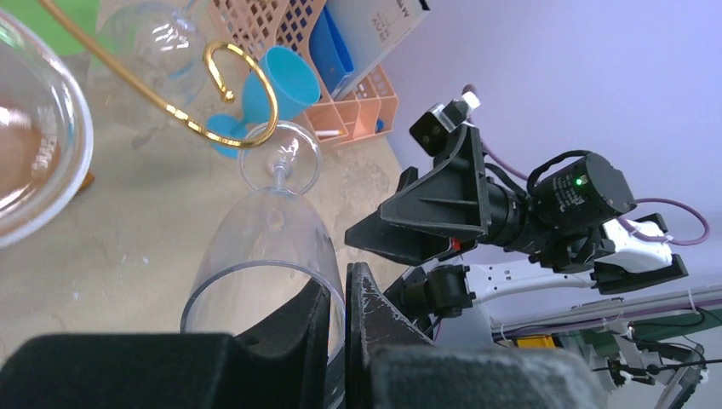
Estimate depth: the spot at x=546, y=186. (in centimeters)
32.9 cm

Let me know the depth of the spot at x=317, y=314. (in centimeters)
9.3 cm

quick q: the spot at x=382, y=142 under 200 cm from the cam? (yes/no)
Yes

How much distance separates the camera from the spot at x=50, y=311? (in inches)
13.3 in

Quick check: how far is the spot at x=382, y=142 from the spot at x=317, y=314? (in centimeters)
82.4 cm

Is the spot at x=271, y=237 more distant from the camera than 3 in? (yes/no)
Yes

